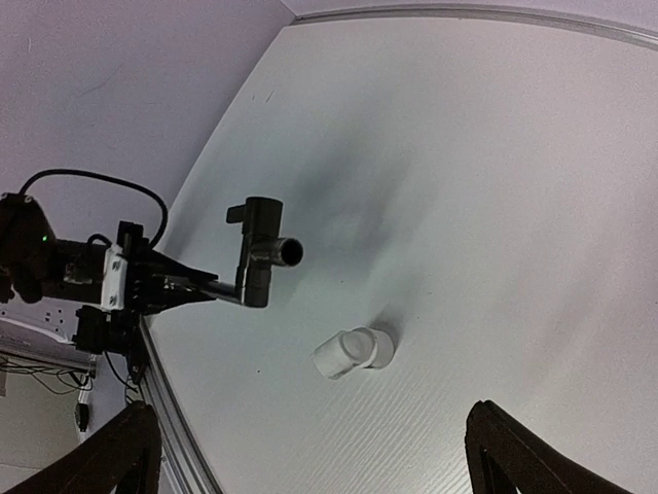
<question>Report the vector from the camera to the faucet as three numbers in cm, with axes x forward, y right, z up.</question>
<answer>(25.6, -4.5, -0.3)</answer>
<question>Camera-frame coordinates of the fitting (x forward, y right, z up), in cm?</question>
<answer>(28.1, 2.6, -8.6)</answer>
